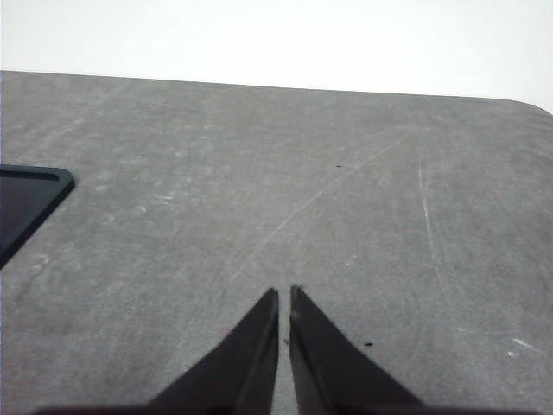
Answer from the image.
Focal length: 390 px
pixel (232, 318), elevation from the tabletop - 0 centimeters
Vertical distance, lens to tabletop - 21 centimeters
